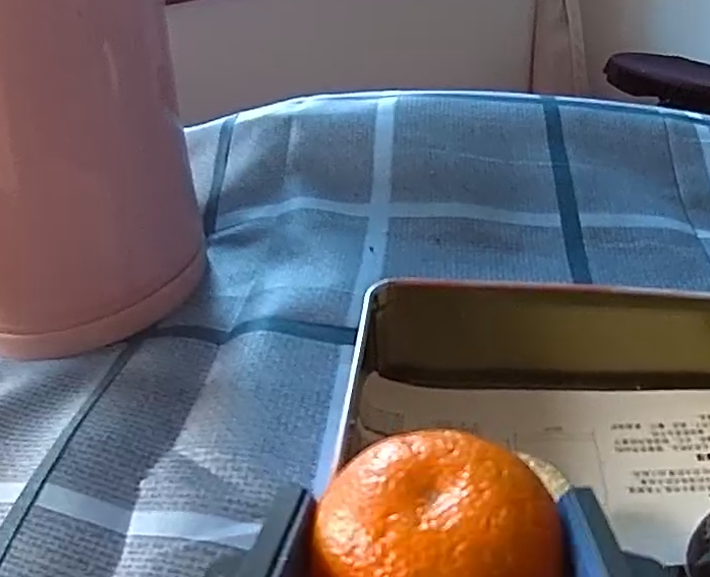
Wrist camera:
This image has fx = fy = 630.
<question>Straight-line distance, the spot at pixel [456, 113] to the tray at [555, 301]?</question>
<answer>Approx. 19.8 cm.</answer>
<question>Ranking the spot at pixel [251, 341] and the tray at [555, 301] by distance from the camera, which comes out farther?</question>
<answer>The spot at pixel [251, 341].</answer>
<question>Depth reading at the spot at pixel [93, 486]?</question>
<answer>Approx. 18.9 cm.</answer>
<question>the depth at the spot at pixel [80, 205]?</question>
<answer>Approx. 24.9 cm.</answer>
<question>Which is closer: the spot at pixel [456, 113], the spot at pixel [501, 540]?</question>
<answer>The spot at pixel [501, 540].</answer>
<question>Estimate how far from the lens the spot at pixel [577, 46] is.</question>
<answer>Approx. 213.8 cm.</answer>
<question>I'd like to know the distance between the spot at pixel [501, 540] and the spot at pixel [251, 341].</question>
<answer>Approx. 18.1 cm.</answer>
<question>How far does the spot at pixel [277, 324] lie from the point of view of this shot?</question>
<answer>Approx. 26.7 cm.</answer>
